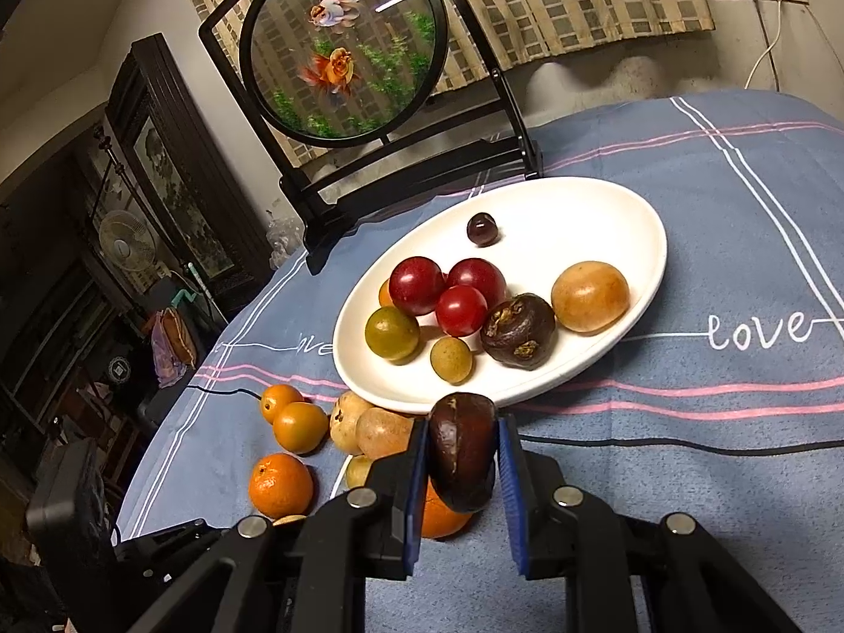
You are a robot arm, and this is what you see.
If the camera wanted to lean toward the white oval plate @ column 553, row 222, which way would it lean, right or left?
Right

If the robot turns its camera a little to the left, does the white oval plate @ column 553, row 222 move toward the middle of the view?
No

